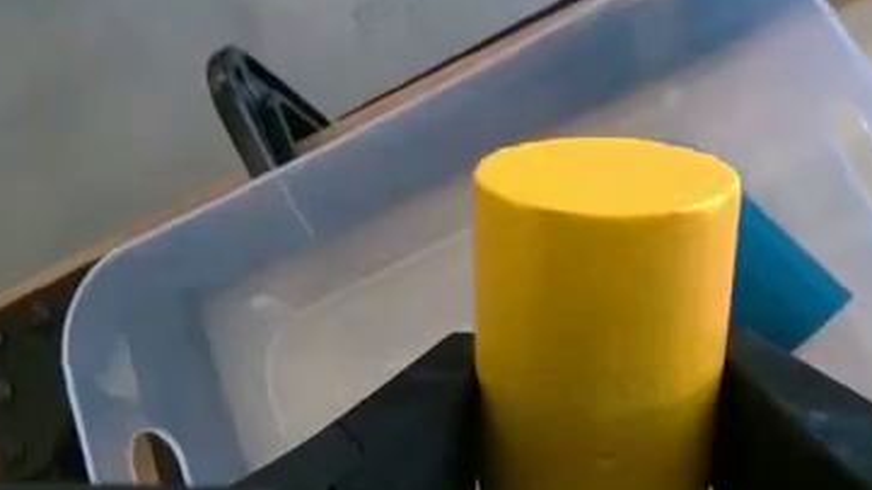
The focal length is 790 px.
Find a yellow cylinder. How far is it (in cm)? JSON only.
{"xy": [607, 211], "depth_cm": 7.2}
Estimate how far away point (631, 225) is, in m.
0.072
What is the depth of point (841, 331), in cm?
22.2
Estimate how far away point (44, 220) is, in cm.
133.1
